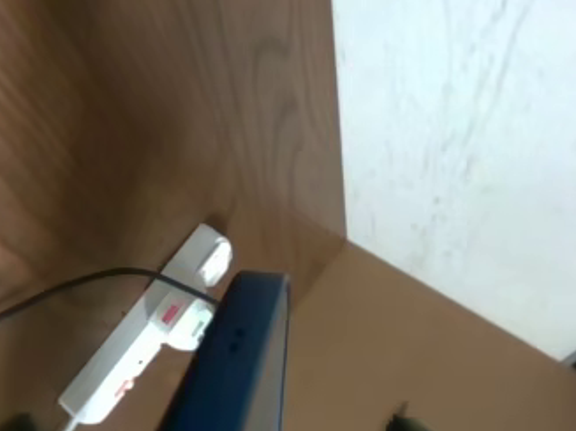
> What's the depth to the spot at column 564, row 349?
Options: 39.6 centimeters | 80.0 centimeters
80.0 centimeters
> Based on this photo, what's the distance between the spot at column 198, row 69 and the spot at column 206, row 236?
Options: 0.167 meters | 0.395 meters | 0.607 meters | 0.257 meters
0.167 meters
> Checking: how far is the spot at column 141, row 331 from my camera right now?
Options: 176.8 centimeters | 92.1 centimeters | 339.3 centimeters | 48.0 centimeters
48.0 centimeters
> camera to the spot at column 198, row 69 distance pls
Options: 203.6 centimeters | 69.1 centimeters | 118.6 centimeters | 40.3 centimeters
40.3 centimeters
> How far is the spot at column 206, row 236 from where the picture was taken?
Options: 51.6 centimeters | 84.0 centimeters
51.6 centimeters
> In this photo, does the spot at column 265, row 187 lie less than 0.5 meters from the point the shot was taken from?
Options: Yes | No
No
